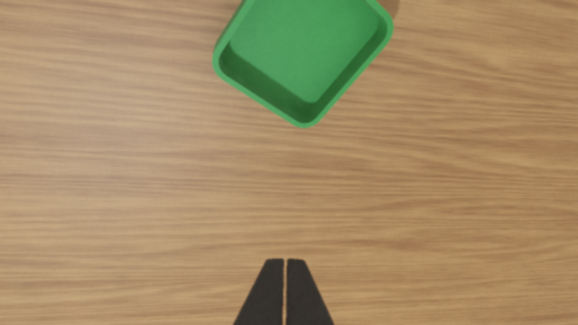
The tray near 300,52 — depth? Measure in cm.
Around 22.6 cm.
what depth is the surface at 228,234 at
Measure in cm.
About 32.2 cm.
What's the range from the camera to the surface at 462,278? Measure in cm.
It's 42.4 cm away.
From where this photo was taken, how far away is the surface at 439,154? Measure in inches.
Approximately 11.8 in.
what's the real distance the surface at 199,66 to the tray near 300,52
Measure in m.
Just about 0.070 m.
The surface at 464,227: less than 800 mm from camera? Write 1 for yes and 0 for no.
1
